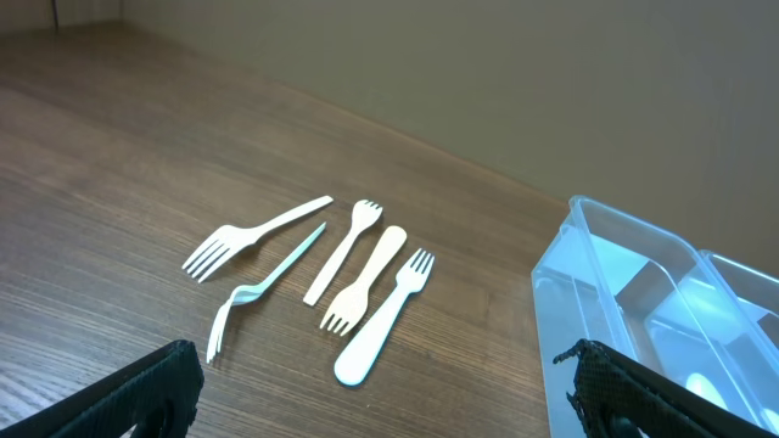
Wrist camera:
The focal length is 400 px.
Q: How far from the camera would you say the white utensil near x=366, y=213 is? Report lengths in millimeters. Reply in plain English.
A: 410 millimeters.
Q: If the gripper were to line up with the white utensil near x=366, y=213, would it shift left or right? Reply in plain English.
A: From what I can see, left.
Q: The thin white handle near x=358, y=357: still ahead of the fingertips after they advance 78 millimeters in the direction they face?
A: yes
Q: In the direction the gripper is pointing, how far off is the white fork near x=231, y=237? Report lengths in millimeters. Reply in plain English.
A: 206 millimeters along the approach axis.
Q: In the left-right direction, how far is the white fork near x=231, y=237 from the fingers? Report lengths in millimeters. Reply in plain English.
A: 126 millimeters left, more or less.
Q: Is the thin white handle near x=358, y=357 found on the right side of the jaws from the camera's view?
A: no
